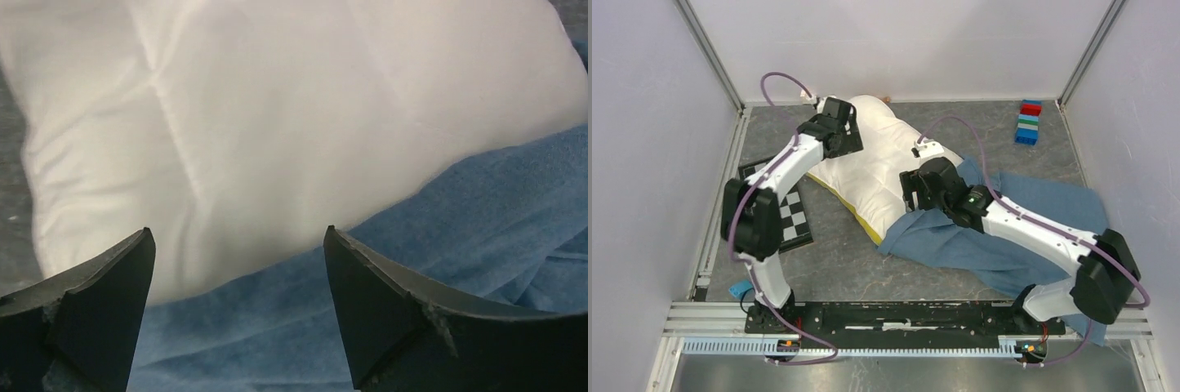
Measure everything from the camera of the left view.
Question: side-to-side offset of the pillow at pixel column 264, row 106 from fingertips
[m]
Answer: Right by 0.015 metres

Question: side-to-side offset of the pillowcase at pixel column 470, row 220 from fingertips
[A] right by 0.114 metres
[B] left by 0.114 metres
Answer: A

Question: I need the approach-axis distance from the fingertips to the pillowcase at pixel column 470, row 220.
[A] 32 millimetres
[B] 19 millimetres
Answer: B

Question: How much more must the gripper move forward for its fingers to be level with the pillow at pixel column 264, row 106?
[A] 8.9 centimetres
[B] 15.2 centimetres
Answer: A

